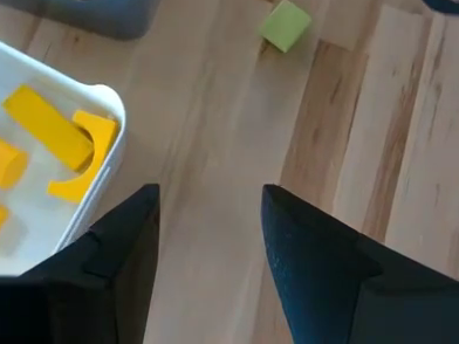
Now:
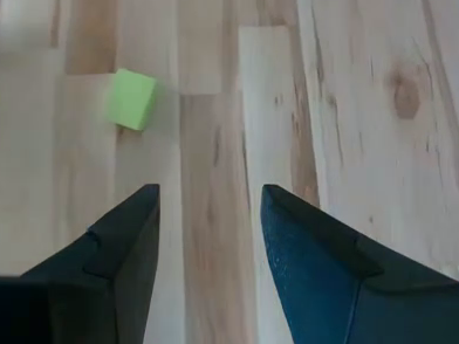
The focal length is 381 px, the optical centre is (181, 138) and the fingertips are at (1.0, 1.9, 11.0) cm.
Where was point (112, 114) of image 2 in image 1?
[269, 32]
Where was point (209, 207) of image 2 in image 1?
[315, 131]
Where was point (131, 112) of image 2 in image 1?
[285, 37]
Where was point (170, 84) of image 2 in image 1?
[315, 27]
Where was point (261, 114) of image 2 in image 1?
[379, 78]
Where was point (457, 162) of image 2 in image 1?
out of view
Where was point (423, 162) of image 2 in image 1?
out of view
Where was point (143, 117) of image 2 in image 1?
[292, 43]
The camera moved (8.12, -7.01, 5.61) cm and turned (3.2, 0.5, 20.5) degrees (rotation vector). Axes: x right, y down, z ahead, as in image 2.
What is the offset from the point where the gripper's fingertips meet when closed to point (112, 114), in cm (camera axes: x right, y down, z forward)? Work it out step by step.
In image 1: (269, 32)
Lens distortion: small
Without the rotation = (269, 32) rotated by (-3.2, -0.5, -20.5) degrees = (226, 31)
Parallax in x = 226 - 112 = 114 px
Pixels from centre = 226 - 181 = 45 px
Depth = (focal length * move right - pixels from centre * move ahead) / parallax = (381 * 8.12 - 45 * 5.61) / 114 = (3093.72 - 252.45) / 114 = 2841.27 / 114 = 24.9 cm
Right of the camera = (x - centre x) * depth / focal length = (112 - 181) * 24.9 / 381 = -4.5 cm
Down from the camera = (y - centre y) * depth / focal length = (114 - 138) * 24.9 / 381 = -1.6 cm
From the fingertips = (right, down, depth) - fingertips = (-4.5, -1.6, 24.9) - (1.0, 1.9, 11.0) = (-5.5, -3.5, 13.9) cm
If I closed now, would that point be between the fingertips? no
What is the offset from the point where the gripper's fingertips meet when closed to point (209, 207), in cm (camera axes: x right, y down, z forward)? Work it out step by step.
In image 1: (315, 131)
Lens distortion: small
Without the rotation = (315, 131) rotated by (-3.2, -0.5, -20.5) degrees = (304, 106)
Parallax in y = 106 - 207 = -101 px
Pixels from centre = 106 - 138 = -32 px
Depth = (focal length * move down - pixels from centre * move ahead) / parallax = (381 * (-7.01) - (-32) * 5.61) / (-101) = (-2670.81 - (-179.52)) / (-101) = -2491.29 / (-101) = 24.7 cm
Right of the camera = (x - centre x) * depth / focal length = (209 - 181) * 24.7 / 381 = 1.8 cm
Down from the camera = (y - centre y) * depth / focal length = (207 - 138) * 24.7 / 381 = 4.5 cm
From the fingertips = (right, down, depth) - fingertips = (1.8, 4.5, 24.7) - (1.0, 1.9, 11.0) = (0.8, 2.6, 13.7) cm
If I closed now, would that point be between the fingertips? no
